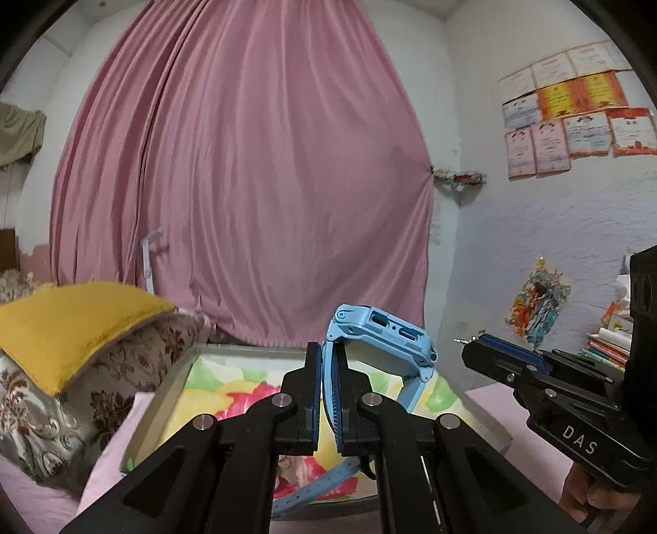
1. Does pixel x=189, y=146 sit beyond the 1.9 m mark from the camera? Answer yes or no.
No.
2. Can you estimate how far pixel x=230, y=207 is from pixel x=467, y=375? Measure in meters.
1.56
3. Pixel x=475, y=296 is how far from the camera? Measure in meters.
1.23
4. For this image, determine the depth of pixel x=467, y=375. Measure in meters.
1.21
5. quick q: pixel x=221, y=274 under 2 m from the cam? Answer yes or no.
Yes.
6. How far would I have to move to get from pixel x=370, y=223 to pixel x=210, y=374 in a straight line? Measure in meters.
1.12
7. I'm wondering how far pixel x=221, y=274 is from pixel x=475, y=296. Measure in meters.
1.37
